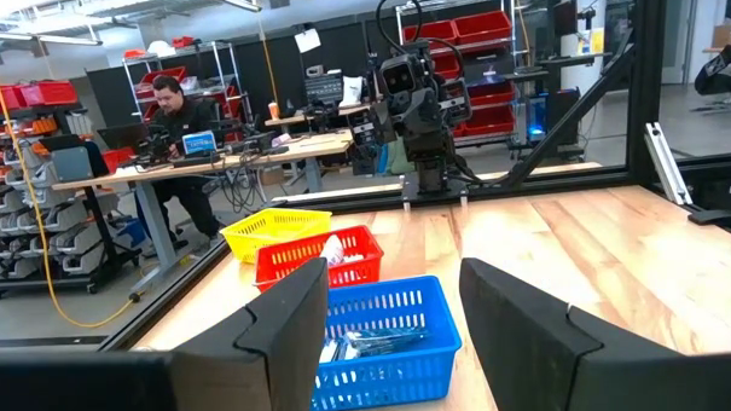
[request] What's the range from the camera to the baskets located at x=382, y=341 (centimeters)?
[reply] Its depth is about 36.6cm.
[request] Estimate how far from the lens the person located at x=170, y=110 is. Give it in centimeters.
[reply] 301.9cm.
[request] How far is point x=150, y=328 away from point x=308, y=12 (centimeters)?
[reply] My estimate is 488.3cm.
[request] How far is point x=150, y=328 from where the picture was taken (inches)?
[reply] I'd say 18.7in.
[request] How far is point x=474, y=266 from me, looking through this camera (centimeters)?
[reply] Around 9.8cm.
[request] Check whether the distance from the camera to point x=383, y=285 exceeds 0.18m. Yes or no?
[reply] Yes
